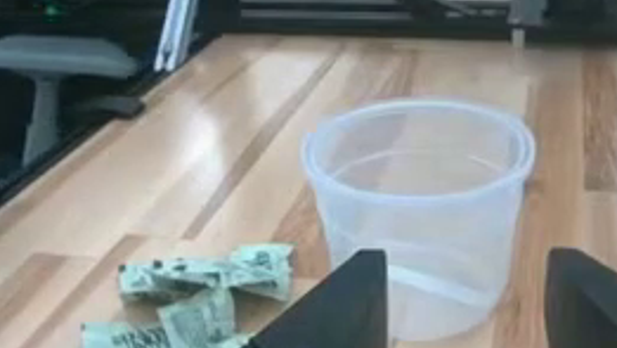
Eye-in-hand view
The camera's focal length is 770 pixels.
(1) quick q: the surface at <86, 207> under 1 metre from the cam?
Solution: yes
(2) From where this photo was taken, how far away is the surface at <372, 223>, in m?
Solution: 0.316 metres
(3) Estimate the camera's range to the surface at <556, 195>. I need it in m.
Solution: 0.463 metres
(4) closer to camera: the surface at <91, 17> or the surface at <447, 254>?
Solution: the surface at <447, 254>
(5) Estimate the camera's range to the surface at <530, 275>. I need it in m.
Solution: 0.393 metres
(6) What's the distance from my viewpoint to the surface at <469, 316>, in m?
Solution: 0.357 metres
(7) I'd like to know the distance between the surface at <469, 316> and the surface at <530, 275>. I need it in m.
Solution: 0.056 metres
